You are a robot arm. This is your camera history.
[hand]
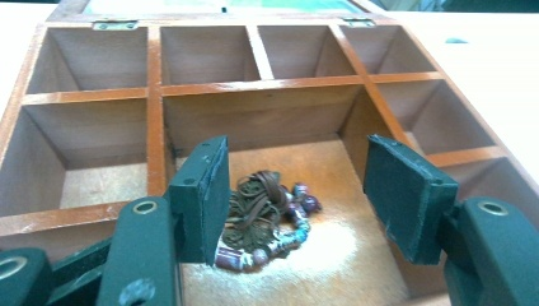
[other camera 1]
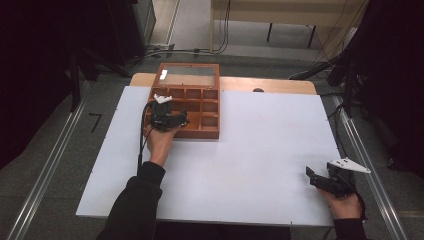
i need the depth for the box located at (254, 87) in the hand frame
Roughly 15.5 cm.
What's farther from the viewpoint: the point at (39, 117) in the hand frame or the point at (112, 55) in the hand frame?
The point at (112, 55) in the hand frame.
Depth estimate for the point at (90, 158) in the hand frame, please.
Roughly 16.9 cm.
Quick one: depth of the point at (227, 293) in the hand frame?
Roughly 13.9 cm.
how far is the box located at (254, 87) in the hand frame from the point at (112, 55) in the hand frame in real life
Roughly 10.4 cm.
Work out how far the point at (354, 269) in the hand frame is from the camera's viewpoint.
Roughly 15.4 cm.
